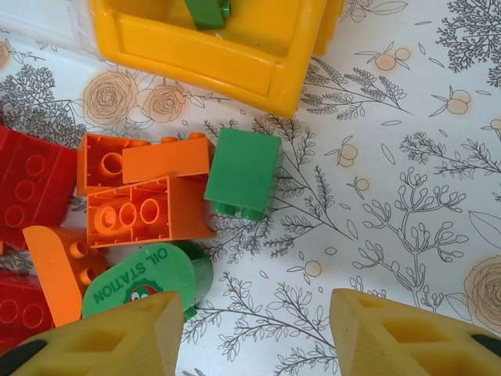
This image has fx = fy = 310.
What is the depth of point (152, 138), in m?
0.198
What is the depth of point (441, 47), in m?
0.179
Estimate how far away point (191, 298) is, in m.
0.148
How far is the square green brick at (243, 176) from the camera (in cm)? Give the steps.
Physical size ≈ 4.4 cm
Opposite edges: (235, 213), (253, 132)
Size in the image = √((253 − 235)² + (213 − 132)²) = 83 px
Distance = focal length × physical size / size in the image = 310 × 4.4 / 83 = 16.4 cm
